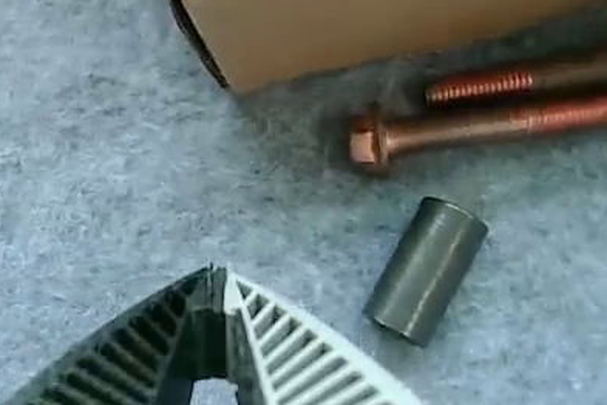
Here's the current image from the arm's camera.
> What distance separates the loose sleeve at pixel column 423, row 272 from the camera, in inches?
The loose sleeve at pixel column 423, row 272 is at a depth of 6.5 in.
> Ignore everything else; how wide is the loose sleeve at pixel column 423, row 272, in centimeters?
The physical width of the loose sleeve at pixel column 423, row 272 comes out to 1.7 cm.
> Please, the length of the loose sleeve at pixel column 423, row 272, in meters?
Along its longest axis, the loose sleeve at pixel column 423, row 272 measures 0.034 m.
